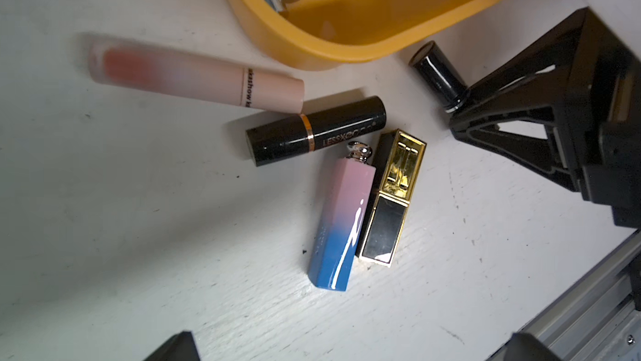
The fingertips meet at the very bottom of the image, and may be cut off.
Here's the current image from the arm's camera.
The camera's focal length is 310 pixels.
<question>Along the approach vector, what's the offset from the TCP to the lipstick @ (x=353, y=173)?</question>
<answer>0.093 metres</answer>
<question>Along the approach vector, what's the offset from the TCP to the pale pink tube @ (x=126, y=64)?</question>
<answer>0.078 metres</answer>
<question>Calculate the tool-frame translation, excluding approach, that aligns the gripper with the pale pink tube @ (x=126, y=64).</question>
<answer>0.103 metres left; 0.067 metres up</answer>
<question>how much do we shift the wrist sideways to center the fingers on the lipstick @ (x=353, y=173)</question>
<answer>0.005 metres left</answer>
